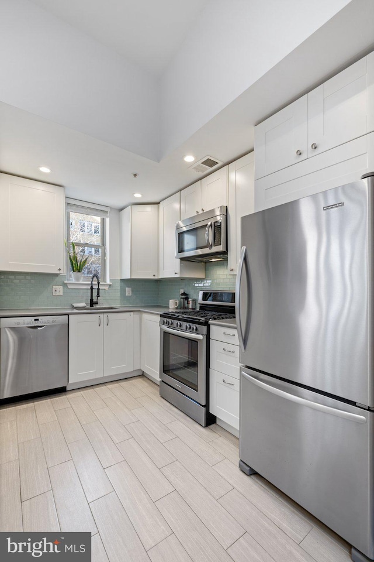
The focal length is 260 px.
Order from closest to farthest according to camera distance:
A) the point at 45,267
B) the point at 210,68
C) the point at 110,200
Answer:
the point at 210,68, the point at 45,267, the point at 110,200

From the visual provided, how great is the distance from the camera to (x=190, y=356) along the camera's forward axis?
2.44 m

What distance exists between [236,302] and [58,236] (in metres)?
2.54

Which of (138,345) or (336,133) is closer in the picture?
(336,133)

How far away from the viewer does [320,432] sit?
1257 millimetres

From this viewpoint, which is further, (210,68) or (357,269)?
(210,68)

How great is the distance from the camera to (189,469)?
172 centimetres

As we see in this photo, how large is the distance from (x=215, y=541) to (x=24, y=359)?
7.77 feet

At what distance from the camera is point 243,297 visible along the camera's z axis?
168 cm

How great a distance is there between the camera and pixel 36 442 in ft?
6.63

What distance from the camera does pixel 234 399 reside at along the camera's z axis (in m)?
2.01

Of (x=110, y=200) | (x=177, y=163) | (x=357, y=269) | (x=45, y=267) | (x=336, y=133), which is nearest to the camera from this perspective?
(x=357, y=269)

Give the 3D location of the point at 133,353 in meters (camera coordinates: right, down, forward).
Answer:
(-0.71, 0.95, 3.42)

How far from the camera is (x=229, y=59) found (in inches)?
69.4

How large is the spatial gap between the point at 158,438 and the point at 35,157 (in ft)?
9.19

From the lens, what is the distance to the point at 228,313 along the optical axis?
2.76m

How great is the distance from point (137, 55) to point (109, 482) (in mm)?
3305

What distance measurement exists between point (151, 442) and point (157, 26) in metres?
3.25

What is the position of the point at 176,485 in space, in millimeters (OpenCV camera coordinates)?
(-67, 1253, 1595)

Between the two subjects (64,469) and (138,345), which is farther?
(138,345)

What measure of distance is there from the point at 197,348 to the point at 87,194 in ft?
8.35

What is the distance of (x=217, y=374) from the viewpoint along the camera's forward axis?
7.11 ft

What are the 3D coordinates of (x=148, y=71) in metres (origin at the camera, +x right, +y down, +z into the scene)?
(-0.37, -1.98, 2.45)
